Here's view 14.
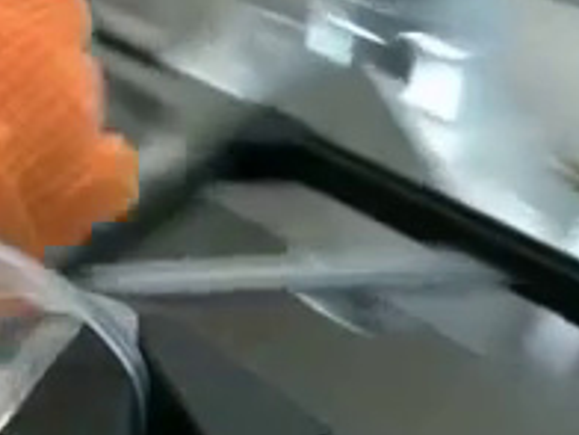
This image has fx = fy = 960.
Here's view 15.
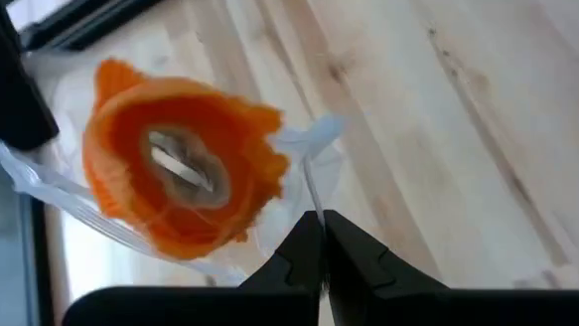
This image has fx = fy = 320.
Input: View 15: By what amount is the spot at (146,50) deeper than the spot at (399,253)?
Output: ~0.160 m
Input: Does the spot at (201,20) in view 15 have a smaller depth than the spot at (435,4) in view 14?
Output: yes
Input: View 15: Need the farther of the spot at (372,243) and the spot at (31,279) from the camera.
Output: the spot at (31,279)
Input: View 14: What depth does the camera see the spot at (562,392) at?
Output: ~0.671 m
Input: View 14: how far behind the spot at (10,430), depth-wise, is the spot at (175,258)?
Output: ~0.666 m
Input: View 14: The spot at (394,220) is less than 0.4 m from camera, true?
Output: no
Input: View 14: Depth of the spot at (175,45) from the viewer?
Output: ~2.742 m
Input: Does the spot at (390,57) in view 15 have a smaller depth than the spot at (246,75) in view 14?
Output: yes
